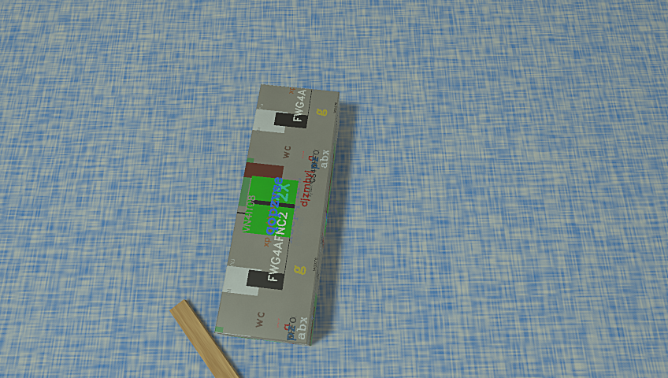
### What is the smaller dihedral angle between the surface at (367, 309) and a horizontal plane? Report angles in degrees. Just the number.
0

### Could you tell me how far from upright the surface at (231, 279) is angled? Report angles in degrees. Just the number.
90

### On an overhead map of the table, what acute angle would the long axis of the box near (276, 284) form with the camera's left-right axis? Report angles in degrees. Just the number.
83

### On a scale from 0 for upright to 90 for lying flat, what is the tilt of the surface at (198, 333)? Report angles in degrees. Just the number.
90

